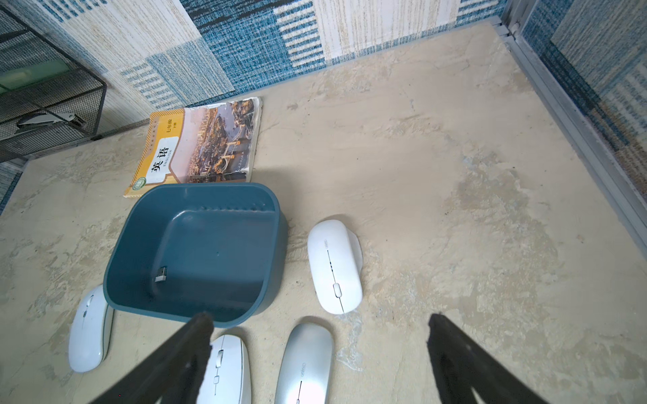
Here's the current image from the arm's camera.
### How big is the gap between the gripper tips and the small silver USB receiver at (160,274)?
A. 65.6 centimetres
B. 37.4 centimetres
B

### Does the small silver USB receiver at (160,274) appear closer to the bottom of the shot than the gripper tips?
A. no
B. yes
A

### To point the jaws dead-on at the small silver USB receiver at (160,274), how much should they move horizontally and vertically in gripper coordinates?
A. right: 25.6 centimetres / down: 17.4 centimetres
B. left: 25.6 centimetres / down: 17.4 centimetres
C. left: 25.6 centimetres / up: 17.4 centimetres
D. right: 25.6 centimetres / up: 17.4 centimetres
B

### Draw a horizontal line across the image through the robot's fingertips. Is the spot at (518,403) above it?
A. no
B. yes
A

